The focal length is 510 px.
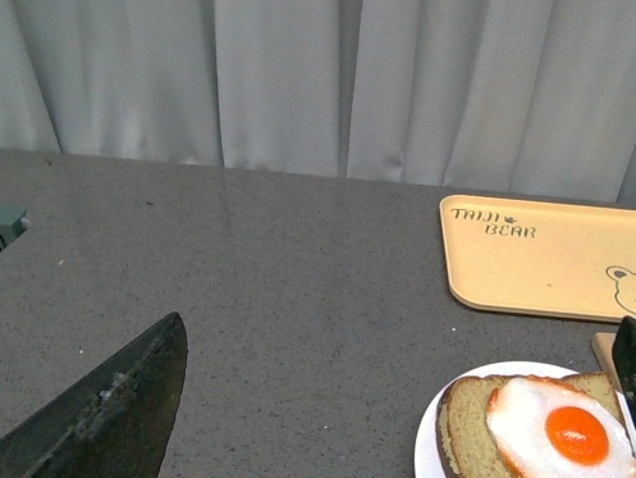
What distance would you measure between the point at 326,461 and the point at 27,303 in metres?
0.35

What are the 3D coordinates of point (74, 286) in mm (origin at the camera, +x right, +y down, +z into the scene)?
(-255, 50, 550)

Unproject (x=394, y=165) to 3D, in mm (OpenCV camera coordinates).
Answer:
(114, -107, 747)

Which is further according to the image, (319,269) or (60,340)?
(319,269)

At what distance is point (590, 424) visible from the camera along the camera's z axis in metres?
0.32

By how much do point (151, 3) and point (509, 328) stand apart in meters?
0.58

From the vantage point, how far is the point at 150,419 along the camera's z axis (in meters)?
0.09

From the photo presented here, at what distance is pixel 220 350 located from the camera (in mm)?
474

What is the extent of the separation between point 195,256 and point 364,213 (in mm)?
228

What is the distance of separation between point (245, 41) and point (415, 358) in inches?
18.25

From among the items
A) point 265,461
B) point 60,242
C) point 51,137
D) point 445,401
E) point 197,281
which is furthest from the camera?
point 51,137

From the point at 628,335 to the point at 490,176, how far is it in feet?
2.21

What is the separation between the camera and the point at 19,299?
0.53 metres

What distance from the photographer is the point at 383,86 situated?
0.68 metres

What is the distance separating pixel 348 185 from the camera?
0.75m

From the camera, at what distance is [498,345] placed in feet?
1.58

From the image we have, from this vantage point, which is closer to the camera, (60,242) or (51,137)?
(60,242)

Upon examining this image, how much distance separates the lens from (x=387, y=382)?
0.44 metres

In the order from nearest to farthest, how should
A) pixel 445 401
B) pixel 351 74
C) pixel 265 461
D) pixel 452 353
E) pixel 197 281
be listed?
pixel 445 401, pixel 265 461, pixel 452 353, pixel 197 281, pixel 351 74

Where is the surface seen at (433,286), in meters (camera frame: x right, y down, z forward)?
(0.127, 0.052, 0.558)

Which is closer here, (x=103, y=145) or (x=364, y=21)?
(x=364, y=21)

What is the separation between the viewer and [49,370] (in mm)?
453

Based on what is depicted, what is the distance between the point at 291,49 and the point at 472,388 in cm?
49.6
